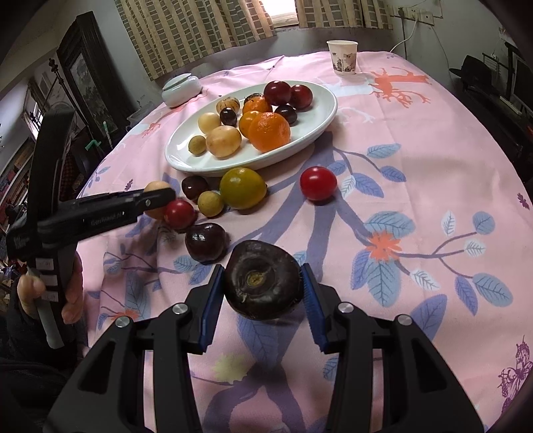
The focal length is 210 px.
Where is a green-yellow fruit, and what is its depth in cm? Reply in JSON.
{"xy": [243, 188], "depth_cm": 17.6}
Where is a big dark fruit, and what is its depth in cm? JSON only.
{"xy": [263, 286], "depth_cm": 10.3}
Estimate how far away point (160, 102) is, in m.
1.296
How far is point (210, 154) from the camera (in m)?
0.266
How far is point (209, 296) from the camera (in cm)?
8.7
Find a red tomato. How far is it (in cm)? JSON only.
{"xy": [317, 181], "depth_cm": 16.3}
